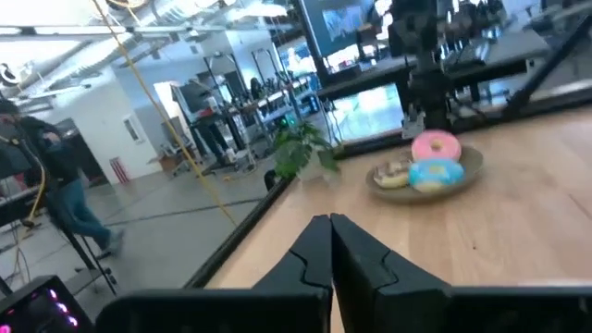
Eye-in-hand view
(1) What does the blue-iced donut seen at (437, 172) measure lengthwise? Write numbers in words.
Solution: three inches
